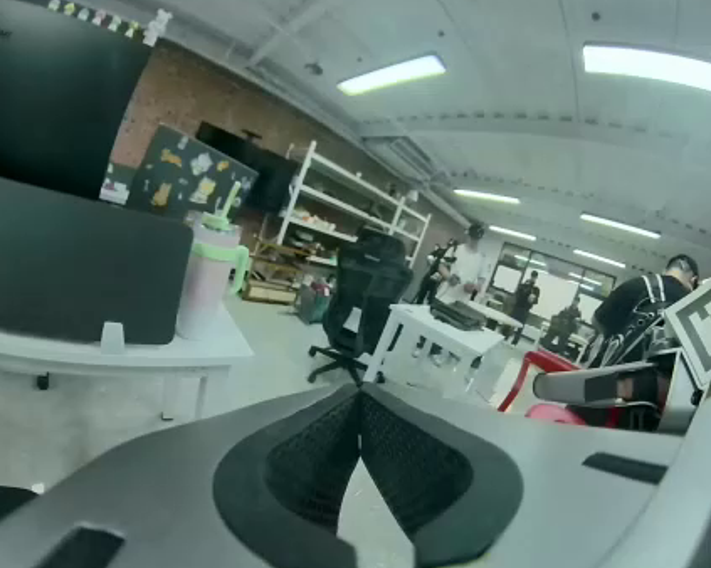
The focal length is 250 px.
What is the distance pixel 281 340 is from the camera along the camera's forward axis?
2.100m

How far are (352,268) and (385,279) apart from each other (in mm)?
225

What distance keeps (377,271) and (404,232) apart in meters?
3.312

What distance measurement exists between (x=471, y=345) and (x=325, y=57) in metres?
3.071

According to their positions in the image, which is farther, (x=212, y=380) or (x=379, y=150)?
(x=379, y=150)

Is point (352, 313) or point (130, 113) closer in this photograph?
point (352, 313)

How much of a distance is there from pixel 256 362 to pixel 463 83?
120.37 inches

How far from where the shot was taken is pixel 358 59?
2.060 m

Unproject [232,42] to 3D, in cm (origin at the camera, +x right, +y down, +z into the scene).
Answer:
(-144.2, -280.4, 204.0)

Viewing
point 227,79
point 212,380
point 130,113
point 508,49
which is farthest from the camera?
point 227,79

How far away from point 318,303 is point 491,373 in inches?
96.91

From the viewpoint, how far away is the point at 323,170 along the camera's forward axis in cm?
334.1

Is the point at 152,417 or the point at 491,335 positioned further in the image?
the point at 491,335

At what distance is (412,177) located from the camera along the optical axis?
4737 mm

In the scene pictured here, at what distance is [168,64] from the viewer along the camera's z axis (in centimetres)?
183.3

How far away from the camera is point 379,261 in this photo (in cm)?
148.6

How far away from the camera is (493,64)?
1535 mm

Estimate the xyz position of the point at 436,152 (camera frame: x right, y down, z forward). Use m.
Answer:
(1.351, -2.171, 3.772)

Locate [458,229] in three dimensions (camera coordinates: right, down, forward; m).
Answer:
(2.690, -1.403, 6.278)

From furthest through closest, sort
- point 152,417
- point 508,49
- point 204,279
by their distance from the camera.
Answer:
point 508,49
point 152,417
point 204,279

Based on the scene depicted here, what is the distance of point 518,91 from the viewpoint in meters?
1.716

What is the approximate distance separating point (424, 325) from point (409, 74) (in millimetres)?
1906

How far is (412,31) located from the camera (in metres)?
1.484
